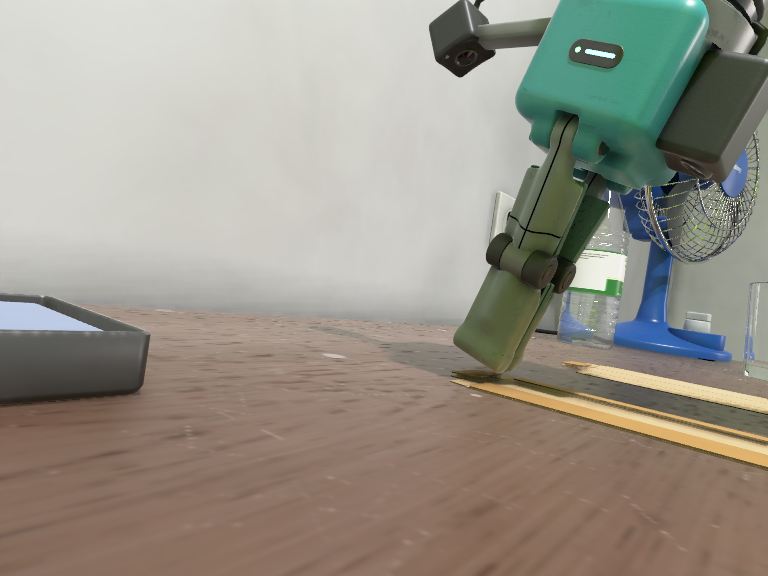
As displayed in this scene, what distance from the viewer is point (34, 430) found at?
92 mm

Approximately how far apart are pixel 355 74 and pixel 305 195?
128 mm

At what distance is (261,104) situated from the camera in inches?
15.06

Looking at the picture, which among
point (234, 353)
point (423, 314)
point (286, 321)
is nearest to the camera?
point (234, 353)

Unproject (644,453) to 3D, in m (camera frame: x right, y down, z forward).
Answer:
(0.074, 0.047, 0.140)

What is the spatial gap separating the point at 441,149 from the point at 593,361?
0.995 feet

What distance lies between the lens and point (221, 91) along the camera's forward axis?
355 millimetres

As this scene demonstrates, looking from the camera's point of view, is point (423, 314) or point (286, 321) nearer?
point (286, 321)

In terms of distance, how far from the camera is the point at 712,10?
16.0 centimetres

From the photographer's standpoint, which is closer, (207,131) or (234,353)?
(234,353)

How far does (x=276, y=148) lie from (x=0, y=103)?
0.594 ft

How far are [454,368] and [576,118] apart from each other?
5.07 inches

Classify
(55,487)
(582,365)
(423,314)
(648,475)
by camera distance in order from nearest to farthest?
(55,487), (648,475), (582,365), (423,314)

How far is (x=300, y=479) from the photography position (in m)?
0.088

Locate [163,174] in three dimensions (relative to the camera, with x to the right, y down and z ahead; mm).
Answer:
(-147, -75, 330)

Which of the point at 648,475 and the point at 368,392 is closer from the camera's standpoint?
the point at 648,475

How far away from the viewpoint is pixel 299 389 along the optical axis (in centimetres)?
15.6

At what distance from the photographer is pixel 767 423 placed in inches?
8.82

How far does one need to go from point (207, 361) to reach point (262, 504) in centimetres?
11.0

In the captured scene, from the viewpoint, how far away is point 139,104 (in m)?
0.312

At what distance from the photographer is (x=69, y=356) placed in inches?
4.31

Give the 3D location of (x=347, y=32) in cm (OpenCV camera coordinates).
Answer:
(-3.3, -22.9, 44.4)

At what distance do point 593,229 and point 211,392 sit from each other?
16.7 cm
